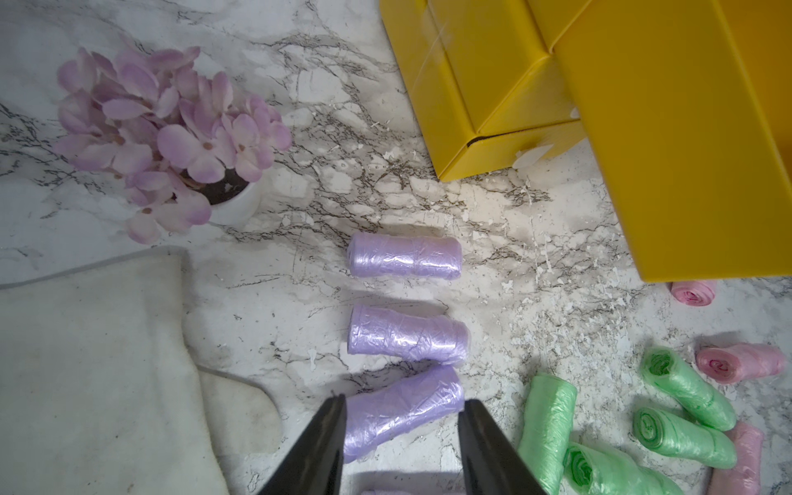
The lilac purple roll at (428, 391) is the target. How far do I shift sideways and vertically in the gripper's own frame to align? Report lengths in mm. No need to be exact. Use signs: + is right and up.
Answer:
[+23, -103]
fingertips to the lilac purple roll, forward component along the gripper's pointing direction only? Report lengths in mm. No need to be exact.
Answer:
87
